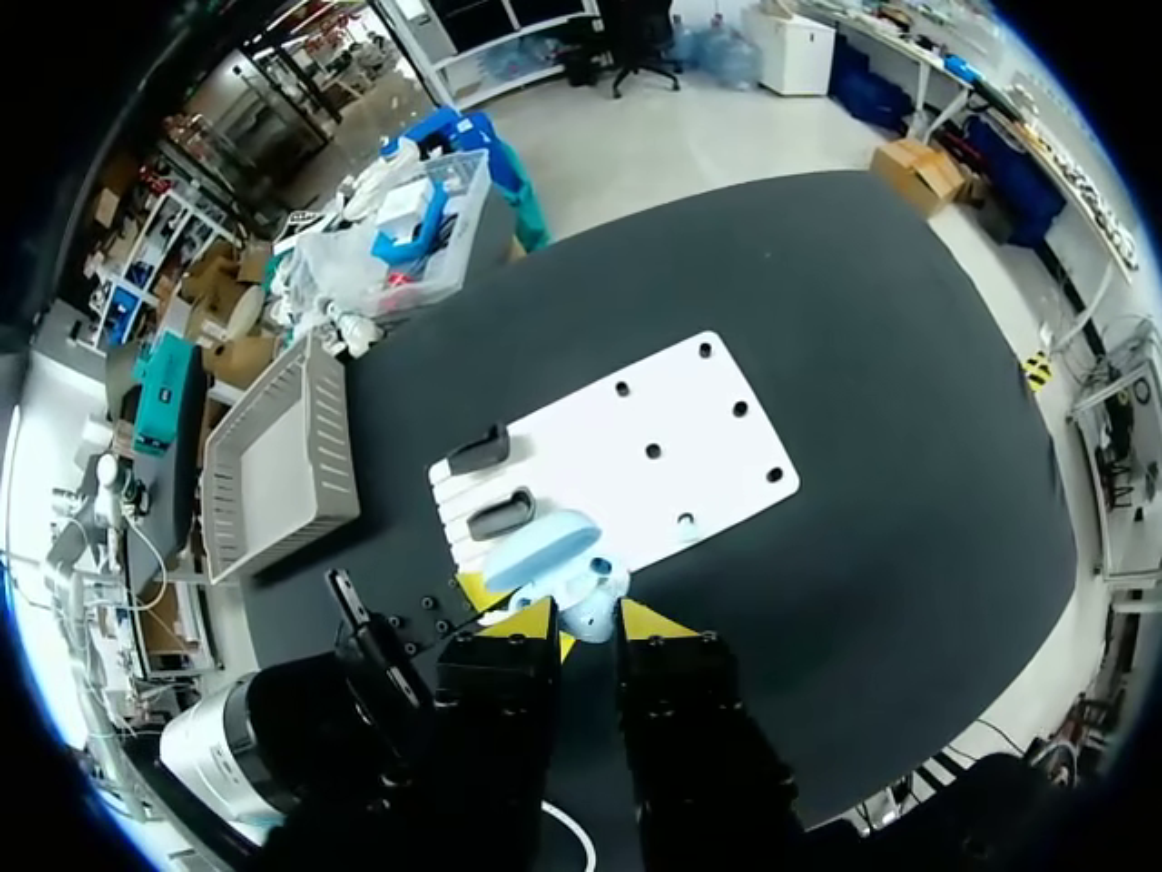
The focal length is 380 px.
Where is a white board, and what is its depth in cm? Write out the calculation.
Pixel: (663, 440)
Endpoints: (568, 397), (649, 564)
Apparent span = √((649 − 568)² + (564 − 397)²) = 186 px
Real span ≈ 15.7 cm
Distance = focal length × real span / apparent span = 380 × 15.7 / 186 = 32.1 cm
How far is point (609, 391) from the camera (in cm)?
32.7
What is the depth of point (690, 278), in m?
0.34
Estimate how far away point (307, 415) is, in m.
0.32
